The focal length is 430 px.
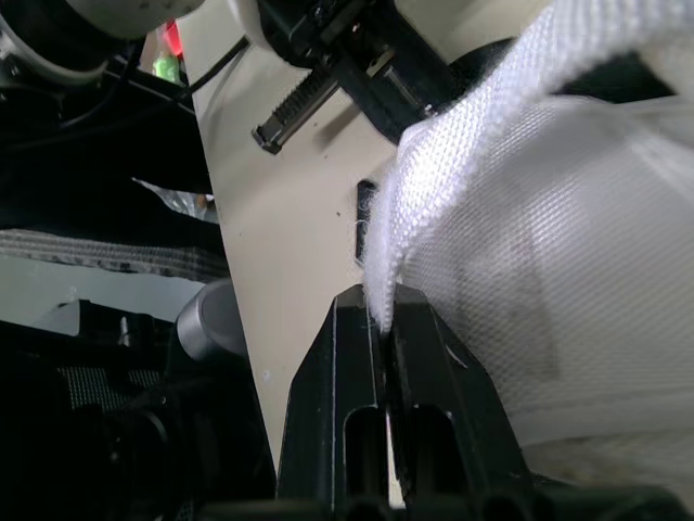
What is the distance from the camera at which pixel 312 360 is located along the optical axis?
0.070 m

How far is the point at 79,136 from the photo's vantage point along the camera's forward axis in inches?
11.00

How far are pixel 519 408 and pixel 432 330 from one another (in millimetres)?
33

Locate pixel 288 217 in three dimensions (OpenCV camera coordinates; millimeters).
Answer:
(-32, -23, 221)

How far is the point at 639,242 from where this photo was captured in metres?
0.094

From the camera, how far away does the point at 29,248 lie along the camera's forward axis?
73.6 centimetres

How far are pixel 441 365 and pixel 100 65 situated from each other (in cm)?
25.1

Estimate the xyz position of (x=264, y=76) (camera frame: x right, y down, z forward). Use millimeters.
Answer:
(-53, -115, 260)

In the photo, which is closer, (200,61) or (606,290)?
(606,290)

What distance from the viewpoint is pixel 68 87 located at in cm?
22.7

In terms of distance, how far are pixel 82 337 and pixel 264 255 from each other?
16.17 inches

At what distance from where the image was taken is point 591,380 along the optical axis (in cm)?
8.5

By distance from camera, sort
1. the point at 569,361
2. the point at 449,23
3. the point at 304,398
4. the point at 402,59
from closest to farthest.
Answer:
the point at 304,398
the point at 569,361
the point at 402,59
the point at 449,23

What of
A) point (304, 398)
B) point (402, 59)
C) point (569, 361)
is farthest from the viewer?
point (402, 59)

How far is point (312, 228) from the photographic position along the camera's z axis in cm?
21.0

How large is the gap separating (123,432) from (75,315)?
34.4 centimetres

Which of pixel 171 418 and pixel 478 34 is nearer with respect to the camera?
pixel 478 34

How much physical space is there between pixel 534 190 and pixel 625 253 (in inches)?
0.97

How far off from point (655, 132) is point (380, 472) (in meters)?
0.103

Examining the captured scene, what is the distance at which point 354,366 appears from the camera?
6.6 centimetres

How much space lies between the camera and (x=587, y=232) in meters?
0.097

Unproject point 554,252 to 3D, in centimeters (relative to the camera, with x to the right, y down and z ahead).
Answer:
(4.7, -0.2, 9.7)

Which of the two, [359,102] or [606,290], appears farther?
[359,102]
